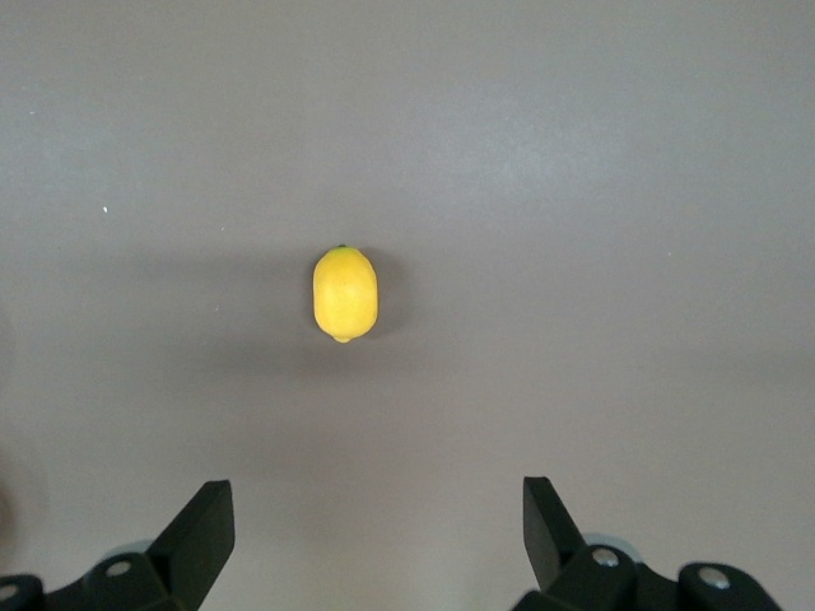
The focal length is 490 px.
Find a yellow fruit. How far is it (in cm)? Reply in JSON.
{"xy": [347, 299], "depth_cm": 43.6}
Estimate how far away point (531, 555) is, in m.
0.14
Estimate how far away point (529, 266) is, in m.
0.49
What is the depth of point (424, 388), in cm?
51.9
